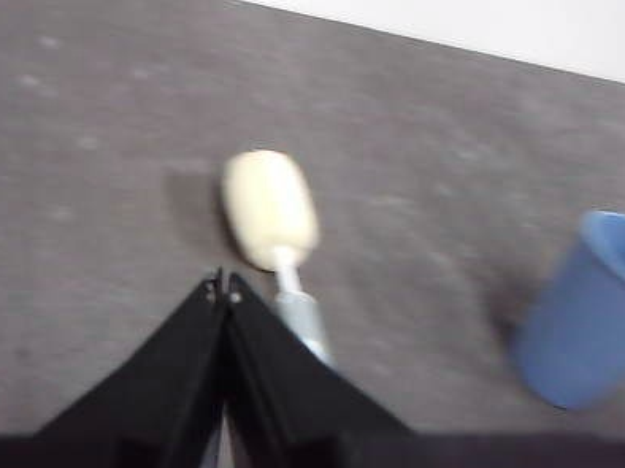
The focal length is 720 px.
The cup lies roughly 0.35 meters from the fingertips.
Relative to the jaws, the side-to-side position of the brush is 0.03 meters right.
The camera is separated from the brush by 0.45 meters.
